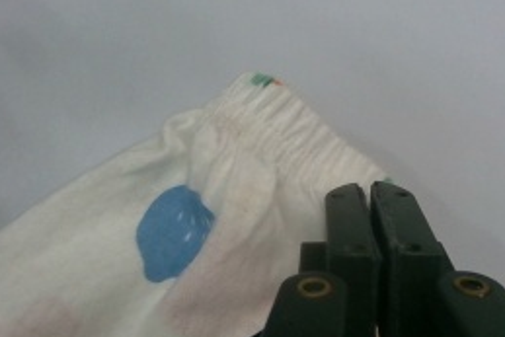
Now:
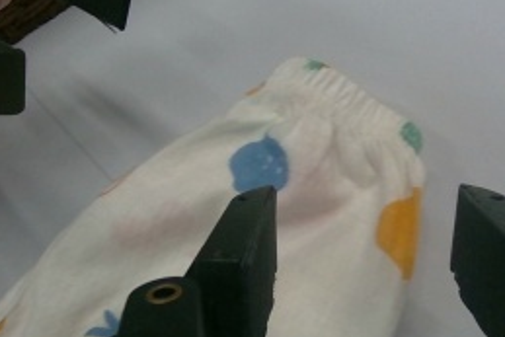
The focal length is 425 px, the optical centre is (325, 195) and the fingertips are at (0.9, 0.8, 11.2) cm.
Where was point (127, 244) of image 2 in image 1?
out of view
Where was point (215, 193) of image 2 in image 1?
[115, 284]
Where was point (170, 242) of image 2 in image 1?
out of view
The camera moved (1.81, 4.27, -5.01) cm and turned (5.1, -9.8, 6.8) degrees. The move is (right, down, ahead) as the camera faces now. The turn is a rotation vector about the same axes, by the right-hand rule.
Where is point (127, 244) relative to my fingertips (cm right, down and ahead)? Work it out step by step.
Same point in image 1: out of view, so can't triangulate
Depth by eye: about 16.3 cm
Right of the camera = (x - centre x) * depth / focal length = (127 - 325) * 16.3 / 425 = -7.6 cm
Down from the camera = (y - centre y) * depth / focal length = (244 - 195) * 16.3 / 425 = 1.9 cm
Offset = (right, down, depth) - fingertips = (-7.6, 1.9, 16.3) - (0.9, 0.8, 11.2) = (-8.5, 1.1, 5.1) cm
If I closed now, would that point be between the fingertips? no
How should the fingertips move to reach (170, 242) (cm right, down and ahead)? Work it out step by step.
Same point in image 1: out of view, so can't triangulate
Depth by eye: about 16.2 cm
Right of the camera = (x - centre x) * depth / focal length = (170 - 325) * 16.2 / 425 = -5.9 cm
Down from the camera = (y - centre y) * depth / focal length = (242 - 195) * 16.2 / 425 = 1.8 cm
Offset = (right, down, depth) - fingertips = (-5.9, 1.8, 16.2) - (0.9, 0.8, 11.2) = (-6.8, 1.0, 5.0) cm
If I closed now, would that point be between the fingertips? no
